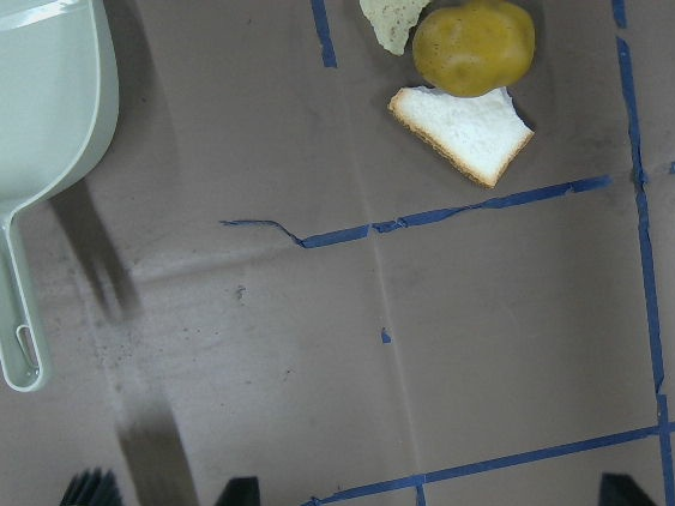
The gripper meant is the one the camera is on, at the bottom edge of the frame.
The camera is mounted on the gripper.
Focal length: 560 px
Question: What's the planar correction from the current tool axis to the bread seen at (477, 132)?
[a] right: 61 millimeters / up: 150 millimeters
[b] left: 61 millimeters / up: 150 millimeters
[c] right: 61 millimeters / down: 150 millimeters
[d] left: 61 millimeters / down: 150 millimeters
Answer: [a] right: 61 millimeters / up: 150 millimeters

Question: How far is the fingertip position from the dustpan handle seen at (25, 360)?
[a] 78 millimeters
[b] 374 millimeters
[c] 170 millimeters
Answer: [b] 374 millimeters

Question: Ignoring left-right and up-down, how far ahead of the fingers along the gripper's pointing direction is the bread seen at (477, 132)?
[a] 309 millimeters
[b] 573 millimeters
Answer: [a] 309 millimeters

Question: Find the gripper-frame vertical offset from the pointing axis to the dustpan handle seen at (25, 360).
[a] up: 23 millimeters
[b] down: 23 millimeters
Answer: [b] down: 23 millimeters

